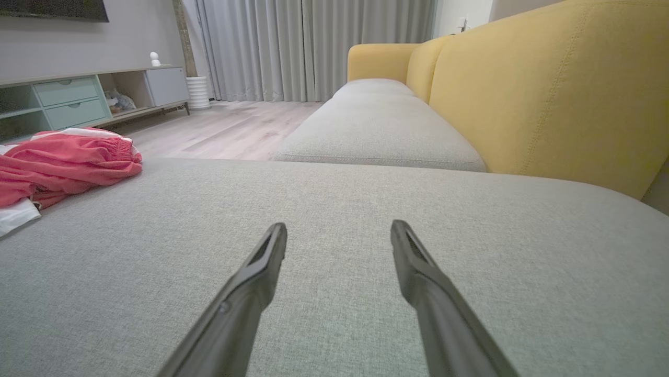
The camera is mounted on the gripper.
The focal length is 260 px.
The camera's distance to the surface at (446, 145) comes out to 660 mm.
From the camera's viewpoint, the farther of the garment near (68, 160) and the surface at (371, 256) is the garment near (68, 160).
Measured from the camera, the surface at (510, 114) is 587 mm away.
